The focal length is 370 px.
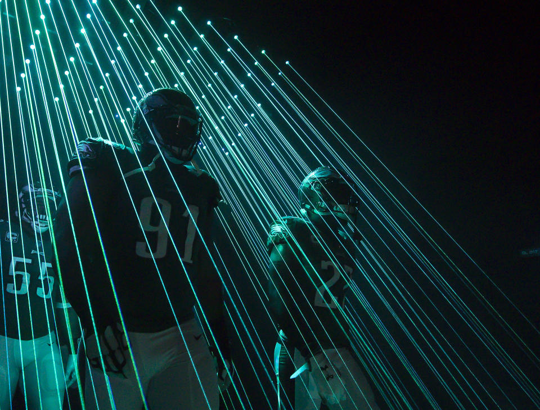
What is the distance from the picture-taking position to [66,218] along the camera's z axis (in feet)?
6.10

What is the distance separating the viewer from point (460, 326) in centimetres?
475

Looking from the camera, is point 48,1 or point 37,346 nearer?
point 37,346

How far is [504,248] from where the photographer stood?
15.6 feet

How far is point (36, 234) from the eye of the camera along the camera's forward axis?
142 inches

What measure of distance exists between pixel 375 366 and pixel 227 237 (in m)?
2.70

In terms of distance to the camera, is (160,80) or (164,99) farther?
(160,80)

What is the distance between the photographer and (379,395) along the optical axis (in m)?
4.98

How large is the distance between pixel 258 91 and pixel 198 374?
451 cm

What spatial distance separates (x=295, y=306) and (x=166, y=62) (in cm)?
355

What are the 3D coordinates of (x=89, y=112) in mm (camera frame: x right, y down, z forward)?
(-2264, -1162, 4582)

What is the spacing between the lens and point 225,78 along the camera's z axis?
17.6 ft

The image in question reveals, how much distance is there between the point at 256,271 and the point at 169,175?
9.35 feet

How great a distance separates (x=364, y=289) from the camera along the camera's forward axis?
533 centimetres

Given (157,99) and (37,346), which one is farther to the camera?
(37,346)

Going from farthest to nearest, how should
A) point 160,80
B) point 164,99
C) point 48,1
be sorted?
point 160,80
point 48,1
point 164,99

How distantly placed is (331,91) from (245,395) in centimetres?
451

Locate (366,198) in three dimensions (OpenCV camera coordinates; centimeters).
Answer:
(141, -9, 535)

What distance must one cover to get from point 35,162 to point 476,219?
5.62 m

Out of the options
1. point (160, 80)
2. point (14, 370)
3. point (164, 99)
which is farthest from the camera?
point (160, 80)

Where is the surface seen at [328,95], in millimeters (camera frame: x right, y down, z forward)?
(929, -1725, 5785)

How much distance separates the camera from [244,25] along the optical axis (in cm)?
506

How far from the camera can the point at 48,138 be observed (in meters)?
4.36
